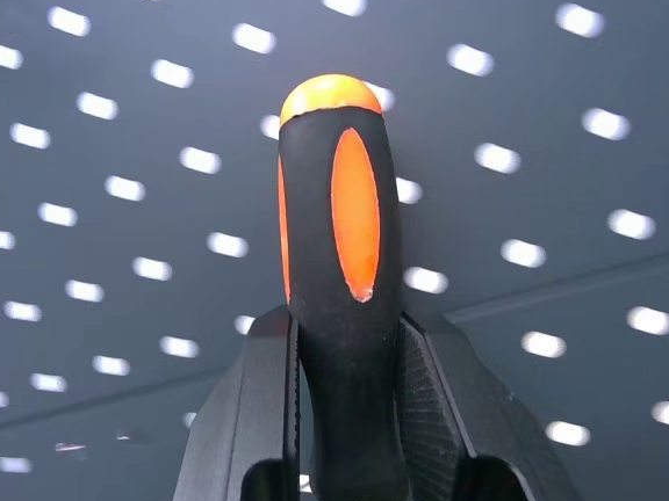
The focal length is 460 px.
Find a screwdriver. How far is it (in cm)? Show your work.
Pixel: (338, 207)
Opposite edges: (293, 315), (399, 310)
Apparent size = sqrt((399 - 293)^2 + (315 - 310)^2) = 106 px
Actual size ≈ 2.0 cm
Depth = focal length * actual size / apparent size = 460 * 2.0 / 106 = 8.7 cm
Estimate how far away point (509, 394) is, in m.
0.068
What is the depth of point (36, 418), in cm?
14.9
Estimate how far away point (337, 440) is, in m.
0.087
